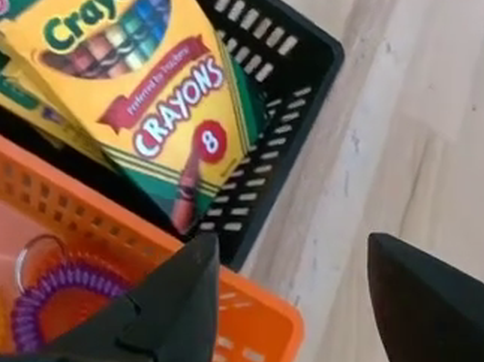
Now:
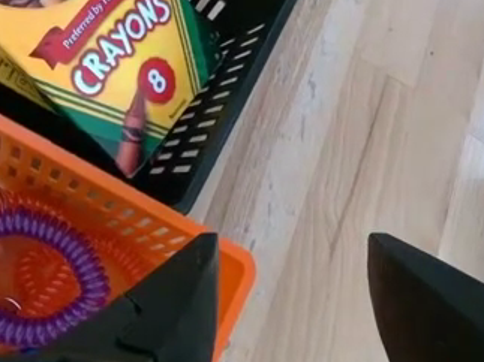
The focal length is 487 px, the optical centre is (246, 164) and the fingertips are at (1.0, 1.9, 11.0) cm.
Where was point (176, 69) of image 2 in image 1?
[227, 130]
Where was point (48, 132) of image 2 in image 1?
[110, 191]
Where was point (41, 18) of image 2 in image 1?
[108, 88]
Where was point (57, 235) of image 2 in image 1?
[114, 289]
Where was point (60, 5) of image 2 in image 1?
[125, 75]
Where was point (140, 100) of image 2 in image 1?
[194, 160]
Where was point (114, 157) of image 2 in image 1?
[169, 214]
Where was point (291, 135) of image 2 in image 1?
[335, 191]
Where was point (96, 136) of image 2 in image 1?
[153, 195]
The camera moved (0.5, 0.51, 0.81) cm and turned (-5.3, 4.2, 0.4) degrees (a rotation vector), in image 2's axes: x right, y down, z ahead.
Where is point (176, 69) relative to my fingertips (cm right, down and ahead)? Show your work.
Match in image 1: (227, 130)
Lens distortion: small, but the shift is too small to rely on once the turn is undone
Estimated depth ≈ 19.1 cm
Right of the camera = (x − centre x) × depth ÷ focal length = (176 − 246) × 19.1 ÷ 487 = -2.7 cm
Down from the camera = (y − centre y) × depth ÷ focal length = (69 − 164) × 19.1 ÷ 487 = -3.7 cm
Offset = (right, down, depth) − fingertips = (-2.7, -3.7, 19.1) − (1.0, 1.9, 11.0) = (-3.7, -5.6, 8.1) cm
If I closed now, would that point be between the fingertips? no
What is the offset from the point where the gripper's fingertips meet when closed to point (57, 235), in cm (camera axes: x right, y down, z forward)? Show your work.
Match in image 1: (114, 289)
Lens distortion: small
With the camera's turn undone = (114, 289) rotated by (5.3, -4.2, -0.4) degrees = (79, 245)
Disparity in x = 79 − 57 = 22 px
Pixels from centre = 79 − 246 = -167 px
Depth = (focal length × move right − pixels from centre × move ahead) ÷ disparity = (487 × 0.5 − (-167) × 0.81) ÷ 22 = (243.5 − (-135.27)) ÷ 22 = 378.77 ÷ 22 = 17.2 cm
Right of the camera = (x − centre x) × depth ÷ focal length = (57 − 246) × 17.2 ÷ 487 = -6.7 cm
Down from the camera = (y − centre y) × depth ÷ focal length = (235 − 164) × 17.2 ÷ 487 = 2.5 cm
Offset = (right, down, depth) − fingertips = (-6.7, 2.5, 17.2) − (1.0, 1.9, 11.0) = (-7.7, 0.6, 6.2) cm
If I closed now, would that point be between the fingertips? no
